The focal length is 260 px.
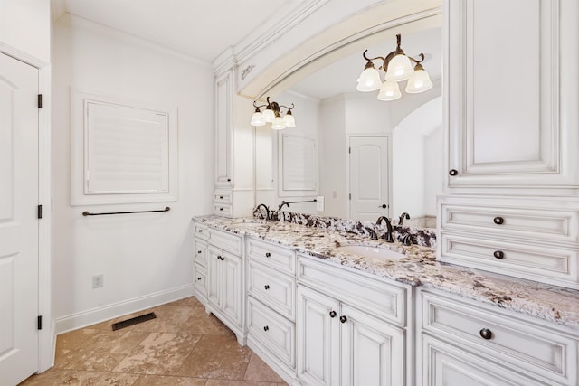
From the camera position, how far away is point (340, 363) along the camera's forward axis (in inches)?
50.7

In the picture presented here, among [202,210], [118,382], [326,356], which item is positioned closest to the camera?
[326,356]

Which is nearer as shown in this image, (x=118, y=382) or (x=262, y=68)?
(x=118, y=382)

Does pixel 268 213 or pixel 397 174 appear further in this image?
pixel 268 213

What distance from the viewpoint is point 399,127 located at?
179 cm

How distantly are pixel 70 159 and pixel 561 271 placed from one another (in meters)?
3.14

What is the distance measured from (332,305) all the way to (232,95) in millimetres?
2333

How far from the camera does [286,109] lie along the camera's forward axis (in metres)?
2.60

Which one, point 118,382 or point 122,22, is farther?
point 122,22

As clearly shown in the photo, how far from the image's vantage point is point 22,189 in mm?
1633

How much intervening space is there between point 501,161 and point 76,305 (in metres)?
3.17

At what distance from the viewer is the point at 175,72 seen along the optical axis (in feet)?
9.26

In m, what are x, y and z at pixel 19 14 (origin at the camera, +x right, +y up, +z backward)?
(-1.67, 1.10, -1.60)

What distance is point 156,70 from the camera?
271 cm

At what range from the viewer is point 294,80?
2447mm

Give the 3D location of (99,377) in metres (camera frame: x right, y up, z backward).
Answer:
(-1.24, -1.20, -1.70)

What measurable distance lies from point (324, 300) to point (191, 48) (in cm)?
279

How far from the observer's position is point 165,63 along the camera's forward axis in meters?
2.76

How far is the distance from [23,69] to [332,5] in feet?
6.63

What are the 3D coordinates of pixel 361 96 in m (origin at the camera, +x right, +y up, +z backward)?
(0.54, 0.73, -1.96)

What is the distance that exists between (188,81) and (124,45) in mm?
640

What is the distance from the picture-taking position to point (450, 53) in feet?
3.69

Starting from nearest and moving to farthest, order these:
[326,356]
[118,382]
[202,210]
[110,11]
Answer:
[326,356], [118,382], [110,11], [202,210]
